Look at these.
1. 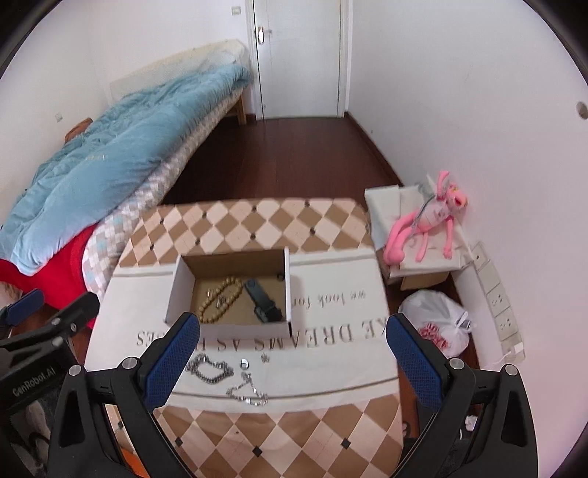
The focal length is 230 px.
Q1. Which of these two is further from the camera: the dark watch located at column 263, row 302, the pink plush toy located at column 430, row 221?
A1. the pink plush toy

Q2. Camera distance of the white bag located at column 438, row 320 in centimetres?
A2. 59.6cm

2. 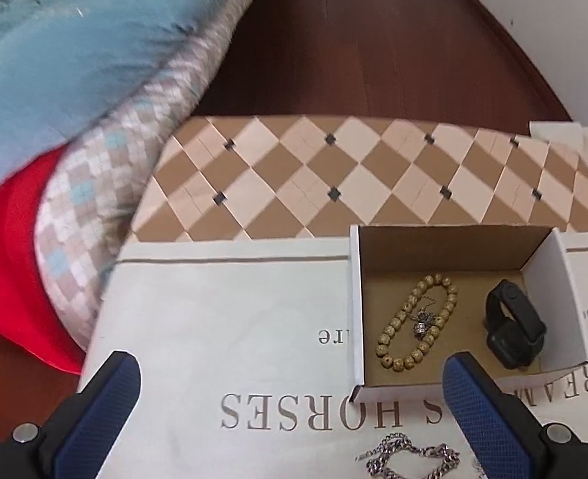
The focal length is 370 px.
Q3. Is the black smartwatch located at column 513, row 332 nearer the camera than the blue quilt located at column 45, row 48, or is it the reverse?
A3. the black smartwatch

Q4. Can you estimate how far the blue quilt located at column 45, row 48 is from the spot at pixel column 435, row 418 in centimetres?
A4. 58.6cm

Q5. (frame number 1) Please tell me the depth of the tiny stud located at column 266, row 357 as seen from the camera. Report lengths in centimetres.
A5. 30.8cm

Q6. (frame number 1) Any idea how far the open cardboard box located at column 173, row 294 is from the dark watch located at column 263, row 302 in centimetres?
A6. 13.9cm

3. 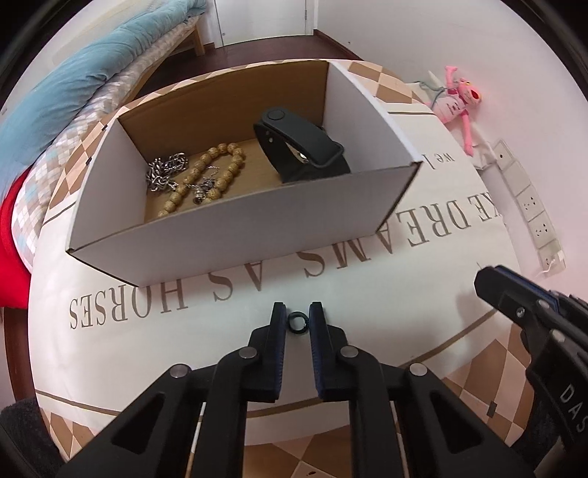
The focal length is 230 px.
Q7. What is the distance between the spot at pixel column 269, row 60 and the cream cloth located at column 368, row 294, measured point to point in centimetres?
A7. 168.2cm

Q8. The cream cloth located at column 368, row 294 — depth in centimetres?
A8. 13.4cm

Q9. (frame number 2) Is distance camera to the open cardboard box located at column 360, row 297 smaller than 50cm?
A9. yes

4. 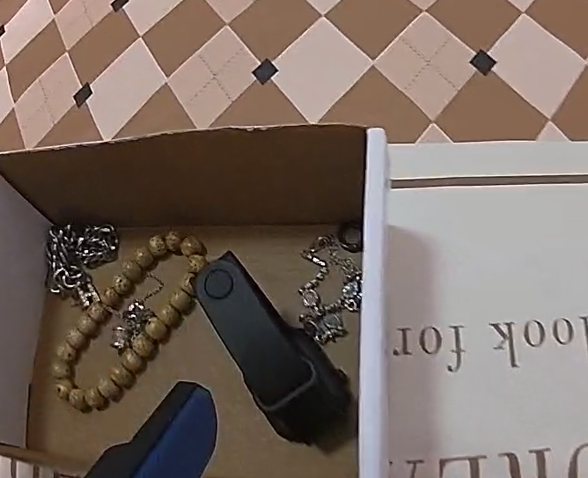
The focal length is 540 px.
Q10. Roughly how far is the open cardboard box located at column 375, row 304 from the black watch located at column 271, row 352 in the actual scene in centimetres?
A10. 4.2cm

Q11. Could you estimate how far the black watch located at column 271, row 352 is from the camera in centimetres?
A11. 17.7cm

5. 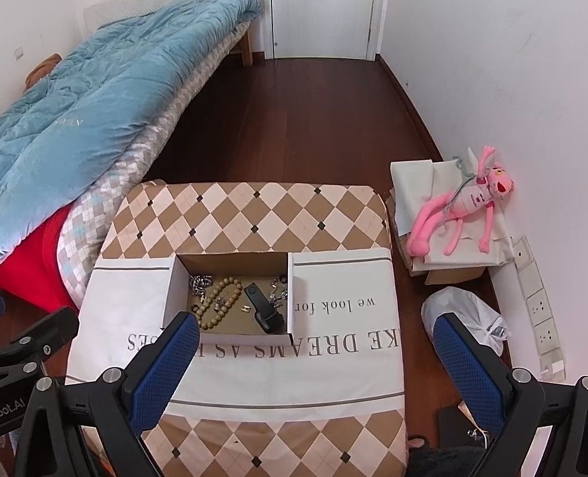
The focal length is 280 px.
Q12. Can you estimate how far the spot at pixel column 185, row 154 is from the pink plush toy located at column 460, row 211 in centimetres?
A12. 127.5cm

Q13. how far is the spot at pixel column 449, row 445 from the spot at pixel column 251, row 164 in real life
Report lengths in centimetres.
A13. 136.2cm

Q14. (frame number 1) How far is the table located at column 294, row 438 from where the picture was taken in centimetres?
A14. 23.0cm

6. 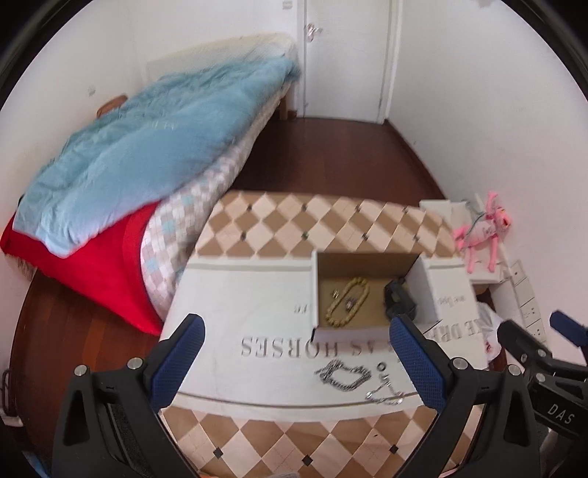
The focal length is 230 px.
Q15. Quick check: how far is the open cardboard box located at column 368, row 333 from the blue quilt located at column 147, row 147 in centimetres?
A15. 56.6cm

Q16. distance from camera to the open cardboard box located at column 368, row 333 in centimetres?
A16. 27.2cm

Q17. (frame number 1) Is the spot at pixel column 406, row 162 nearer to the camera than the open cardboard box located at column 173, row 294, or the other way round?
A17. the open cardboard box located at column 173, row 294

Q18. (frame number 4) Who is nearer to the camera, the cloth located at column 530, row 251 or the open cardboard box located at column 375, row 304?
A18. the open cardboard box

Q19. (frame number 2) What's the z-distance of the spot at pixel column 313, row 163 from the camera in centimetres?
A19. 40.8cm

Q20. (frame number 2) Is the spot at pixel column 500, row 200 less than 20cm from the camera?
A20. no

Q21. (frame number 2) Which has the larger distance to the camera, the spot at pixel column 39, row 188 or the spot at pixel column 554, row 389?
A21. the spot at pixel column 39, row 188

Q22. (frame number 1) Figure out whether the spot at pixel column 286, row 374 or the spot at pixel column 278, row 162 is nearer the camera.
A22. the spot at pixel column 286, row 374

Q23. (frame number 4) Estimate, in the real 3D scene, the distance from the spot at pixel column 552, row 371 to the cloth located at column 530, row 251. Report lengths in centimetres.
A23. 5.6cm

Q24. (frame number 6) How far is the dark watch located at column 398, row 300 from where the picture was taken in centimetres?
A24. 29.8cm

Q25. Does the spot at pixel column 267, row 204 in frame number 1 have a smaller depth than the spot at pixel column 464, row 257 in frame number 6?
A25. yes

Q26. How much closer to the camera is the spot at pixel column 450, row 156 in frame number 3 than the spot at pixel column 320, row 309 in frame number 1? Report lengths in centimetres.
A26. 17.1cm

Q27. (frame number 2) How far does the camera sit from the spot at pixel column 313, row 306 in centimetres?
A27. 31.6cm

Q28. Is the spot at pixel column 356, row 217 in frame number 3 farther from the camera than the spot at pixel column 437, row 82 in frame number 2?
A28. no

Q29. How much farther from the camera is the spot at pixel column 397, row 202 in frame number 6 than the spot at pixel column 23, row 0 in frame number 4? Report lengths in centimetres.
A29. 83.5cm

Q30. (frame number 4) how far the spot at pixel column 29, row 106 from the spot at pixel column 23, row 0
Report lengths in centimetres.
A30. 13.5cm

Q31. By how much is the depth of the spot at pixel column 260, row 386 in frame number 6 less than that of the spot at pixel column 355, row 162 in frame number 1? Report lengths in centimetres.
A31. 121.8cm

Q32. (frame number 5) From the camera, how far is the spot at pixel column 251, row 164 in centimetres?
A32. 127.5cm

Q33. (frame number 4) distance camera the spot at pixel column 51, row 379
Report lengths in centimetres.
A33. 24.2cm

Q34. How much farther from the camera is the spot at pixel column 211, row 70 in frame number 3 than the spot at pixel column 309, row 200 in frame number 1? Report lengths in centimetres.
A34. 60.8cm

